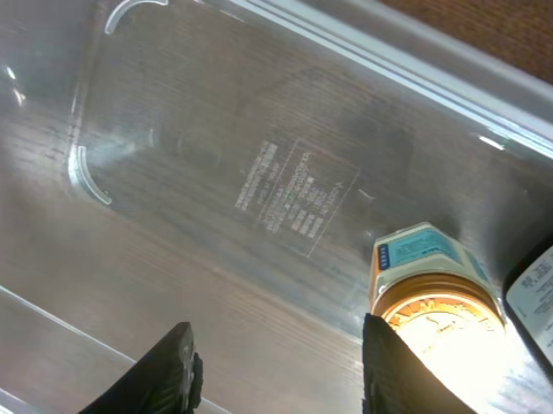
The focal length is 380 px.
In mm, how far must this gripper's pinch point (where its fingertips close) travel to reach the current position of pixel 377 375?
29

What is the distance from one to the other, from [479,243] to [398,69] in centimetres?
8.1

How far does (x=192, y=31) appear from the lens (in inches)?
5.99

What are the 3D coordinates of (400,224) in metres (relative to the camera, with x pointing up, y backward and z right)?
(-0.008, -0.165, 0.054)

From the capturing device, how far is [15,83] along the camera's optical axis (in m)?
0.18

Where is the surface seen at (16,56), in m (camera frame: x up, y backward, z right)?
(0.071, -0.171, -0.124)

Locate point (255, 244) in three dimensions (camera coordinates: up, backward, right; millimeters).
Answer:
(-18, -182, -11)

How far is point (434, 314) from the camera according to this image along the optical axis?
0.11 meters

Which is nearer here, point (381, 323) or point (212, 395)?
point (381, 323)

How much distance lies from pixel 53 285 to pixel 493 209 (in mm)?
238

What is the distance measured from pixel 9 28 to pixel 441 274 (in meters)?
0.21

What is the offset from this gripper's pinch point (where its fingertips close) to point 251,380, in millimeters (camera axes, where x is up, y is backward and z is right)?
(-66, -121, -11)

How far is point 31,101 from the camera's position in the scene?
178 mm

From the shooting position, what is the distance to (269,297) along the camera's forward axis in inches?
7.58

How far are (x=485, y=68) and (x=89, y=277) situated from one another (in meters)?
0.22

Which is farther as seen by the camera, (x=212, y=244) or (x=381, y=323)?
(x=212, y=244)

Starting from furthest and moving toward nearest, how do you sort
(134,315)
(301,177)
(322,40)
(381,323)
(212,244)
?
(134,315), (212,244), (301,177), (322,40), (381,323)

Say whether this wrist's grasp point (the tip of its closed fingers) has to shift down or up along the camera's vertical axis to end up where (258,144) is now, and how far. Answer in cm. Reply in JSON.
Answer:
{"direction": "up", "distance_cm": 6.2}

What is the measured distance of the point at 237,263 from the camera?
0.619 feet

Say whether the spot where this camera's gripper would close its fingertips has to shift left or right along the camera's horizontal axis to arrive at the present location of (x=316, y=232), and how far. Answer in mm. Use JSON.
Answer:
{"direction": "right", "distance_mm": 22}

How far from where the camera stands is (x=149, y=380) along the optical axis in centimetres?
6.4

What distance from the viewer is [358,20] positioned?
0.14 metres

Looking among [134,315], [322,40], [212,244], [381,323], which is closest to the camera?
[381,323]

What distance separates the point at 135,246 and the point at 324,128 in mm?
117

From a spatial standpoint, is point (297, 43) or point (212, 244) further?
point (212, 244)

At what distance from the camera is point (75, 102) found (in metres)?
0.17

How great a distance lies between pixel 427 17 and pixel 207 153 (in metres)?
0.10
